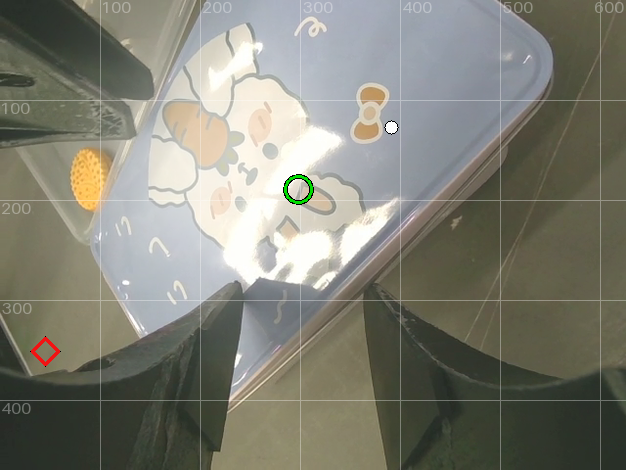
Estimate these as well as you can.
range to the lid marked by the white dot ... 0.118 metres
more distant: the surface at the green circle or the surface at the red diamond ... the surface at the red diamond
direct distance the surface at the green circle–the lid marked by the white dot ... 0.039 metres
